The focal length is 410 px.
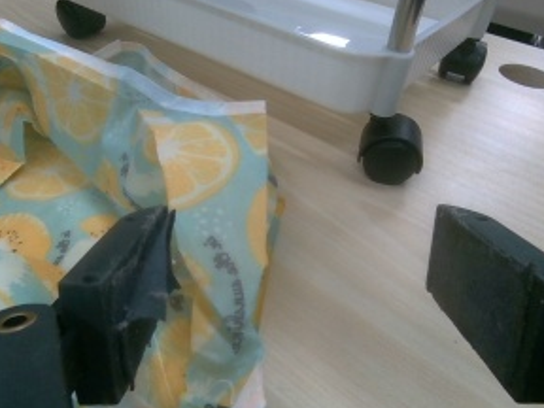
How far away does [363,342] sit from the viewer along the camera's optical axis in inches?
6.75

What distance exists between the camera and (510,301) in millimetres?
75

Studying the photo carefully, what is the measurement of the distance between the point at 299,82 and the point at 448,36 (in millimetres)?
106

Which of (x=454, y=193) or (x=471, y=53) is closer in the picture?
(x=454, y=193)

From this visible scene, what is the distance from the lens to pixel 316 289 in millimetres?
189

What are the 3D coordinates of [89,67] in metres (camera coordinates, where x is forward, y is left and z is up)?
(0.190, 0.086, 0.064)

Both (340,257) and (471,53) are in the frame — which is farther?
(471,53)

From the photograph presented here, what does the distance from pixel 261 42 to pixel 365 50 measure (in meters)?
0.06

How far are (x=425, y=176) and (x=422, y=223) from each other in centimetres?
4.2

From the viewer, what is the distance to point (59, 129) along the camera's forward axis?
0.21 m

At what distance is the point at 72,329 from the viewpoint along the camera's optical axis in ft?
0.21

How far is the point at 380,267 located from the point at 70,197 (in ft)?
0.52

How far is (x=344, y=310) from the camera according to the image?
18.2 centimetres

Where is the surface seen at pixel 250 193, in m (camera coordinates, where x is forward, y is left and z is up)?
(0.117, 0.006, 0.003)

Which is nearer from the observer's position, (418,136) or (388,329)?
(388,329)

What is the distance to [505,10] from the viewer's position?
1442mm

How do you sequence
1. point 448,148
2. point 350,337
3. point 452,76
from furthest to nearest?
point 452,76, point 448,148, point 350,337

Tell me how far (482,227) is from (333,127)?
202 mm

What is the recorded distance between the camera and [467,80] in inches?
12.94

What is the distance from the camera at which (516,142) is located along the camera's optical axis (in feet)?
0.93

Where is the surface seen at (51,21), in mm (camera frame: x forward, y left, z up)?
(390, 213, 177)

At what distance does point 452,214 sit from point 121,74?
0.16 m

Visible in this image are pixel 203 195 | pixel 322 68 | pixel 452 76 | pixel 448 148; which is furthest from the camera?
pixel 452 76
